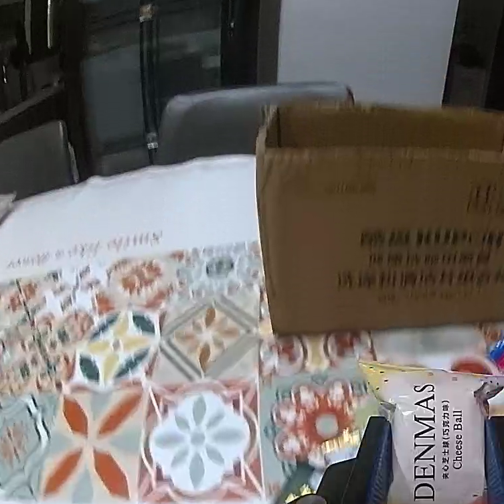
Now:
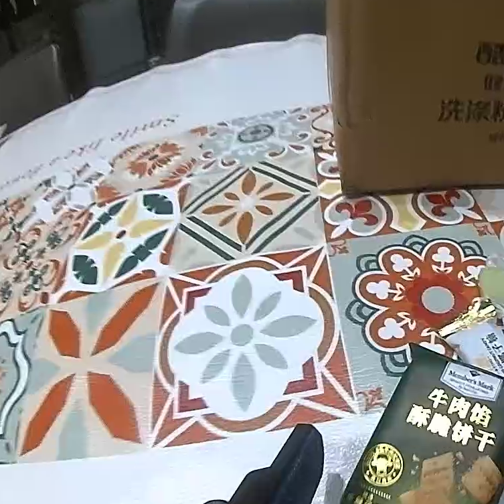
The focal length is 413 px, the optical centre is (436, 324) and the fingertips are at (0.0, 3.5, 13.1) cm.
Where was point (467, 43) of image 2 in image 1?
[352, 233]
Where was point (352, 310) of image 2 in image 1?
[268, 429]
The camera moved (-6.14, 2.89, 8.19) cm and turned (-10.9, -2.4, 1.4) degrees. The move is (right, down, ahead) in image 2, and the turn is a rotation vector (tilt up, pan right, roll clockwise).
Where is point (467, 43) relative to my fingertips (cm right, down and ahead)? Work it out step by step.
Match in image 1: (352, 233)
Lens distortion: too large to triangulate
Depth by eye ~ 16.4 cm
Right of the camera ~ 1.5 cm
Down from the camera ~ -13.5 cm
Offset = (right, down, depth) - fingertips = (1.5, -13.5, 16.4) - (0.0, 3.5, 13.1) = (1.5, -17.0, 3.3) cm
Between the fingers? no
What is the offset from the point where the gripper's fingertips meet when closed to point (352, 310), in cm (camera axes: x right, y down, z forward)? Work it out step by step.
Match in image 1: (268, 429)
Lens distortion: too large to triangulate
Depth by eye ~ 18.2 cm
Right of the camera = (x - centre x) * depth / focal length = (352 - 436) * 18.2 / 413 = -3.7 cm
Down from the camera = (y - centre y) * depth / focal length = (310 - 324) * 18.2 / 413 = -0.6 cm
Offset = (right, down, depth) - fingertips = (-3.7, -0.6, 18.2) - (0.0, 3.5, 13.1) = (-3.7, -4.1, 5.1) cm
Between the fingers? no
